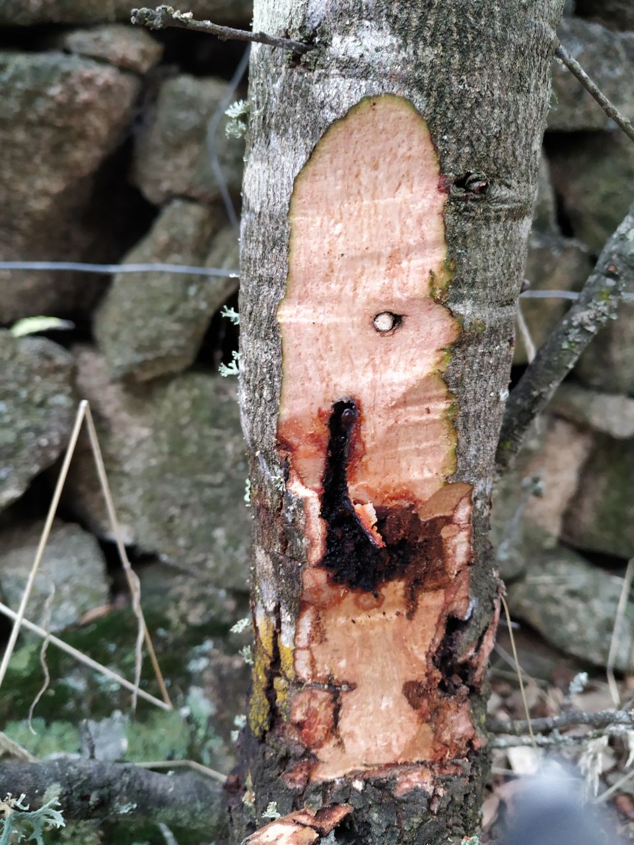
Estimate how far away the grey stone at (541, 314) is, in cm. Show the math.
Edge pixels: (536, 231), (517, 365)
Actual size ≈ 11.2 cm
Size in pixels = √((536 - 517)² + (365 - 231)²) = 135 px
Focal length ≈ 720 px
Distance from the camera = focal length · actual size / size in pixels = 720 · 11.2 / 135 = 59.7 cm
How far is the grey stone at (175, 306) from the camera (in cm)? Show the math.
Edge pixels: (216, 209), (118, 378)
Actual size ≈ 15.6 cm
Size in pixels = √((216 - 118)² + (378 - 209)²) = 195 px
Distance from the camera = focal length · actual size / size in pixels = 720 · 15.6 / 195 = 57.6 cm
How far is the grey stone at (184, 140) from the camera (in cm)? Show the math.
Edge pixels: (186, 74), (186, 199)
Actual size ≈ 9.6 cm
Size in pixels = 199 - 74 = 125 px
Distance from the camera = focal length · actual size / size in pixels = 720 · 9.6 / 125 = 55.3 cm
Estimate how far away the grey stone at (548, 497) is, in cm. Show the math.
Edge pixels: (560, 419), (502, 578)
Actual size ≈ 15.5 cm
Size in pixels = √((560 - 502)² + (578 - 419)²) = 169 px
Distance from the camera = focal length · actual size / size in pixels = 720 · 15.5 / 169 = 66.0 cm
